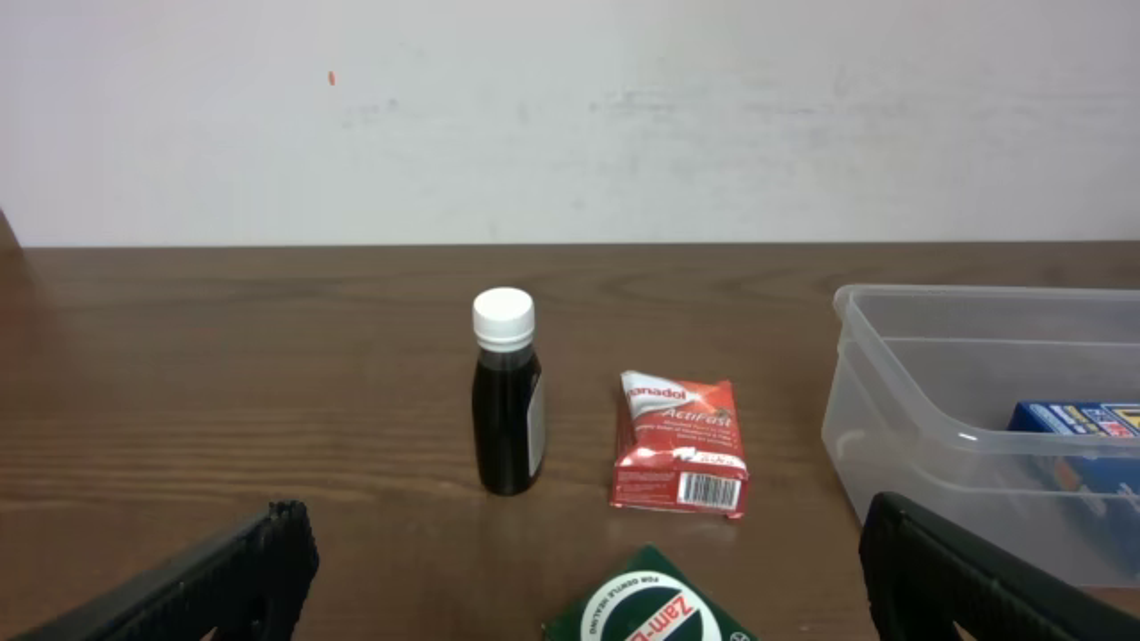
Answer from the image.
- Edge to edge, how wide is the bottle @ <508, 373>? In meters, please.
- about 0.035m
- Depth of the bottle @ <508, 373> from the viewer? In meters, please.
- about 0.283m
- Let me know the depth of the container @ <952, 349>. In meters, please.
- about 0.308m
